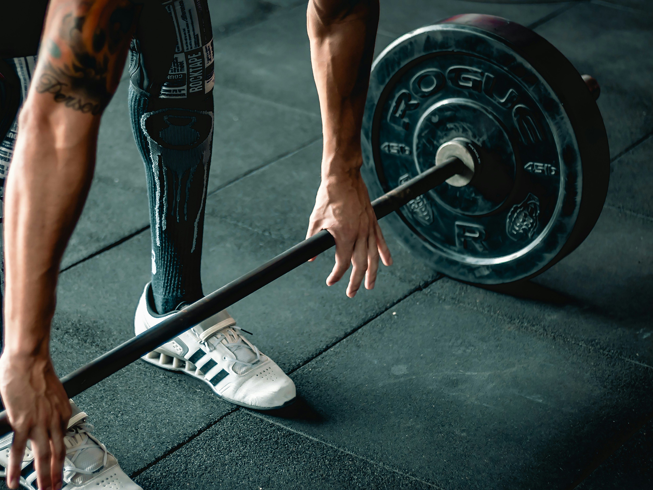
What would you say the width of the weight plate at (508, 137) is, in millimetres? 454 mm.
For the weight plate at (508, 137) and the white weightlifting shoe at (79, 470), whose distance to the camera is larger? The weight plate.
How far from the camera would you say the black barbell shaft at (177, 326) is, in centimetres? 168.1 cm.
